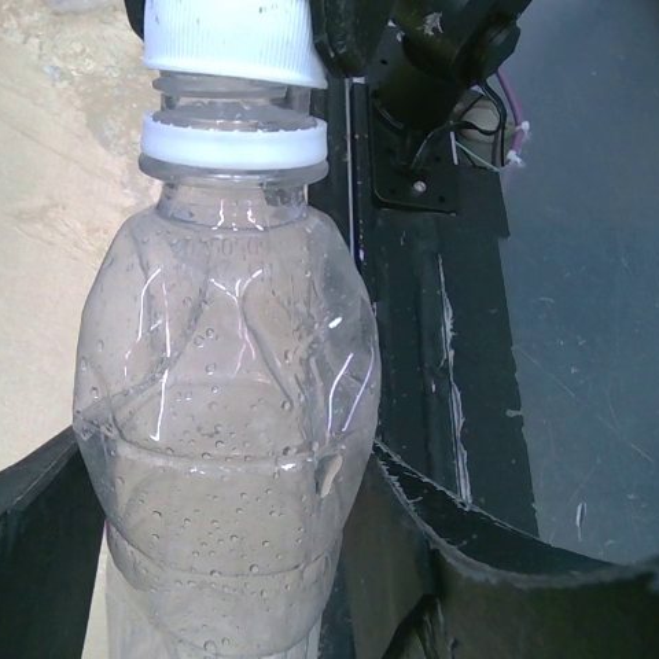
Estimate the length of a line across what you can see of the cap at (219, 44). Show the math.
True span ≈ 2.4 cm
Edges: (146, 44), (313, 44)
Span in pixels = 313 - 146 = 167 px
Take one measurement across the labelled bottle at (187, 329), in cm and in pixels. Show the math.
True span ≈ 5.2 cm
Edges: (81, 329), (375, 329)
Span in pixels = 375 - 81 = 294 px
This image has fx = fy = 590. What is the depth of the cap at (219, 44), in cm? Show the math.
Distance from the camera = focal length * true span / span in pixels = 590 * 2.4 / 167 = 8.5 cm
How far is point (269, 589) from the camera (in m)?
0.109
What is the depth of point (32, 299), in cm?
38.1
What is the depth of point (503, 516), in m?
0.373
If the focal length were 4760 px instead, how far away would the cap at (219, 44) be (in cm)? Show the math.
Distance from the camera = focal length * true span / span in pixels = 4760 * 2.4 / 167 = 68.4 cm
